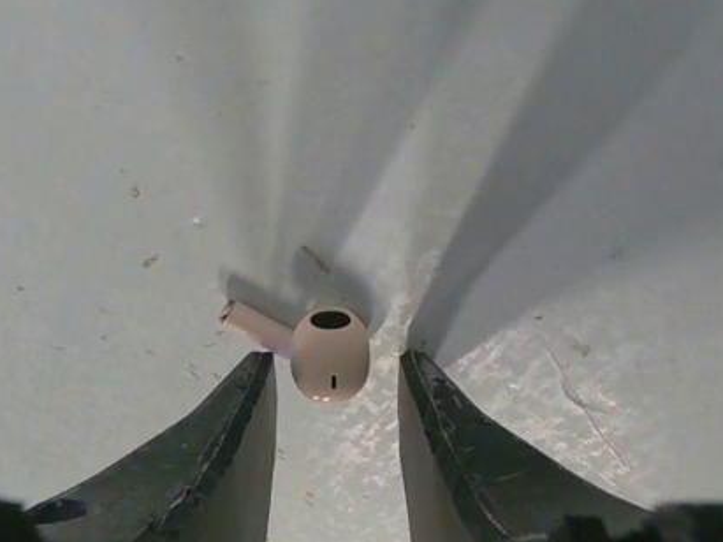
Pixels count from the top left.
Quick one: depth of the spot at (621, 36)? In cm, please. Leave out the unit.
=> 10
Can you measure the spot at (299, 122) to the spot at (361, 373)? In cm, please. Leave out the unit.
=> 5
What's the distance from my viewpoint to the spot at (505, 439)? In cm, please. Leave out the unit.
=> 10
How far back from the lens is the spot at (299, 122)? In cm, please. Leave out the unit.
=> 12
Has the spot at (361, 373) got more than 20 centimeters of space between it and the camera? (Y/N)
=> N
